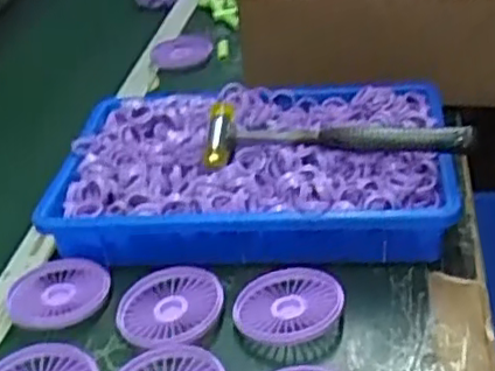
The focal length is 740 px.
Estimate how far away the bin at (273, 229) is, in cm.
71.6
